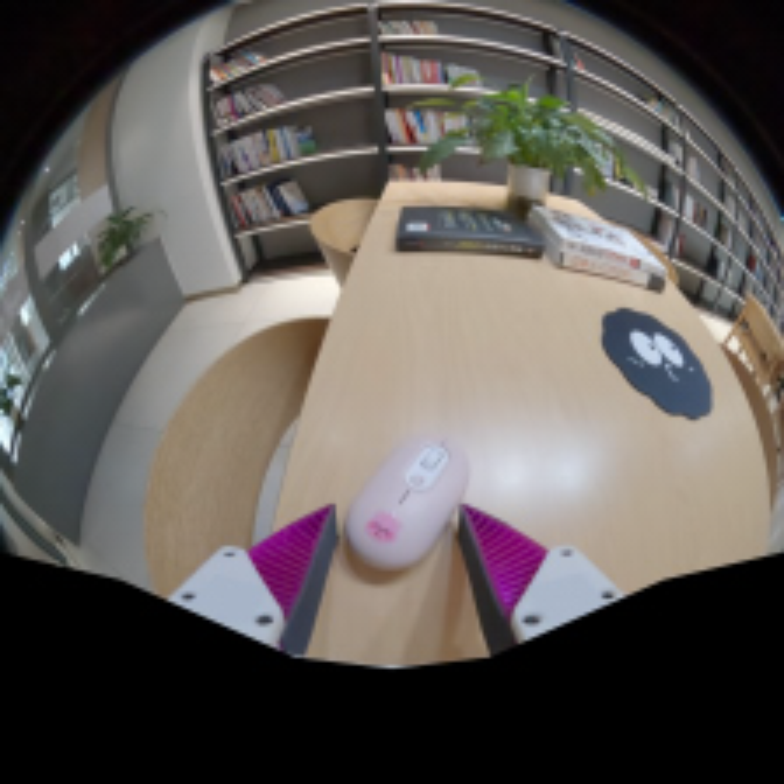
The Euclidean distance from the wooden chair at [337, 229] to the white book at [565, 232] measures 24.7 inches.
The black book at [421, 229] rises 1.2 inches from the table.
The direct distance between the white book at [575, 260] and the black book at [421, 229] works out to 10.4 inches.
